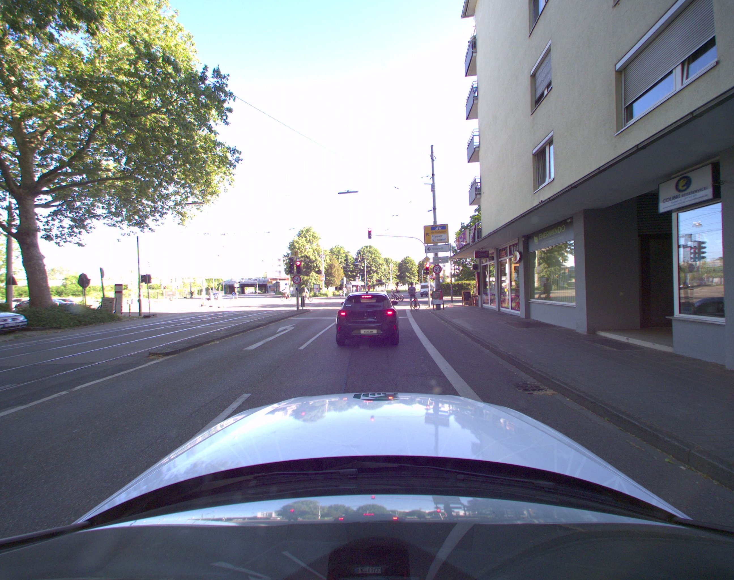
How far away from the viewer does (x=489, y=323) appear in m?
9.74

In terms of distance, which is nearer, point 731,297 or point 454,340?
point 731,297

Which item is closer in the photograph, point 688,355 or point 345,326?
point 688,355

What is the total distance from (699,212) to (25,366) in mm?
13454

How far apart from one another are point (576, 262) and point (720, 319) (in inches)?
138

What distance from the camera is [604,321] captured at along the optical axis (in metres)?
7.00

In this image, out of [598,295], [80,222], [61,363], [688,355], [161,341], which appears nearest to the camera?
[688,355]

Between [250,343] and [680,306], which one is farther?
[250,343]

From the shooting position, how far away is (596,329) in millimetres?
6989

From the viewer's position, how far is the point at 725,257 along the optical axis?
400 cm

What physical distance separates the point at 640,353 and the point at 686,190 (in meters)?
2.82

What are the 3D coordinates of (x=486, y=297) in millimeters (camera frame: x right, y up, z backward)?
(6637, -526, -15862)

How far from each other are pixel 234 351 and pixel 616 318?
9.71 meters

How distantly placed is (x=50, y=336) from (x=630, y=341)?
19.7m

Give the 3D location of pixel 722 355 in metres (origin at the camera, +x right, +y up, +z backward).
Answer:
(5.19, -0.98, -4.07)

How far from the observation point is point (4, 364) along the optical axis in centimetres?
610

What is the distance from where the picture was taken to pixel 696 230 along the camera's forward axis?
491 cm

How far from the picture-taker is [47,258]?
49.2 feet

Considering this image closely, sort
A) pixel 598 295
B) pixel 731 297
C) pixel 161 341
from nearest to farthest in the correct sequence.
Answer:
pixel 731 297 → pixel 598 295 → pixel 161 341

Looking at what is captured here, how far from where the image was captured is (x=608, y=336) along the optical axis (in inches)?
256

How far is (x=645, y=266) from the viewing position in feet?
23.3

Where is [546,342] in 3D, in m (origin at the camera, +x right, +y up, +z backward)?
(4.02, -1.24, -6.33)

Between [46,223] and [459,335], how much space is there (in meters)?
25.1
